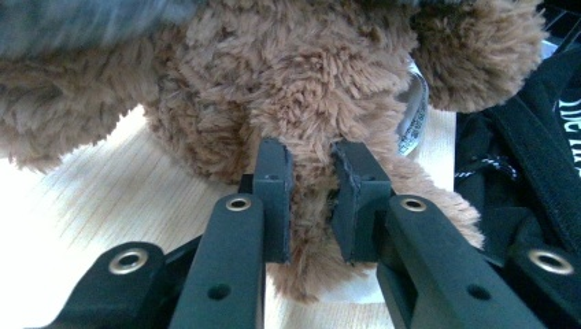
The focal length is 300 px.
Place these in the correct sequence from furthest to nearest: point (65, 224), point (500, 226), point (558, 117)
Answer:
1. point (558, 117)
2. point (500, 226)
3. point (65, 224)

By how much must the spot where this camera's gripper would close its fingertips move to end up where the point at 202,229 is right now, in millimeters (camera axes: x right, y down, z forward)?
(-51, 29, 28)

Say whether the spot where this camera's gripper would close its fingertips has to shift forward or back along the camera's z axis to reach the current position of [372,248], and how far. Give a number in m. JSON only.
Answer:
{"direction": "back", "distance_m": 0.030}

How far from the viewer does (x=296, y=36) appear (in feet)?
0.32

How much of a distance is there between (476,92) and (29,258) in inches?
8.08

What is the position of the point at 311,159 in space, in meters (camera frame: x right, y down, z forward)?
(0.007, -0.002, 0.092)

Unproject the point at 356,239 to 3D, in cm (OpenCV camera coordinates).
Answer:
(1.8, 2.0, 8.0)

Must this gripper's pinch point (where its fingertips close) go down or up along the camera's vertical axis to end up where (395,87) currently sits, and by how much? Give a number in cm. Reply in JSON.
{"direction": "up", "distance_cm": 2.8}

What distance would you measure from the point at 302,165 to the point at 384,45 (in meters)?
0.05

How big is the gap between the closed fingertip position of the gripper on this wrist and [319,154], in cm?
2.0

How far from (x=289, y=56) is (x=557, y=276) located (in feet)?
0.28

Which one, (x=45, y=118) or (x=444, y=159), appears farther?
(x=444, y=159)

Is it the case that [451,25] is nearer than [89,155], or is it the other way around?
[451,25]

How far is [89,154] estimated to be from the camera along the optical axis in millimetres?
158

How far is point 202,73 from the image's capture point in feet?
0.38

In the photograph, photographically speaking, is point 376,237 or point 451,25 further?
point 451,25

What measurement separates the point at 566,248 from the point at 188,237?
0.18 metres

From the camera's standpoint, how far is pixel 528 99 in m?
0.20

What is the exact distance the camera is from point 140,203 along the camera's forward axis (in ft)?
0.47

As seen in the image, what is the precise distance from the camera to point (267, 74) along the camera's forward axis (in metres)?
0.10

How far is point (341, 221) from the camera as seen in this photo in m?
0.09

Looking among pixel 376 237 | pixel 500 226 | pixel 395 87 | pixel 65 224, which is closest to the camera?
pixel 376 237

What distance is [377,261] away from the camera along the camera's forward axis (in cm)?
8.3

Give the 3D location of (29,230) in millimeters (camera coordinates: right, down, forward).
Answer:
(-117, 30, 133)

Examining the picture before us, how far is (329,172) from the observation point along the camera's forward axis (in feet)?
0.30

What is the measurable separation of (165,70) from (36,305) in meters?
0.11

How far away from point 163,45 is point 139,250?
8.2cm
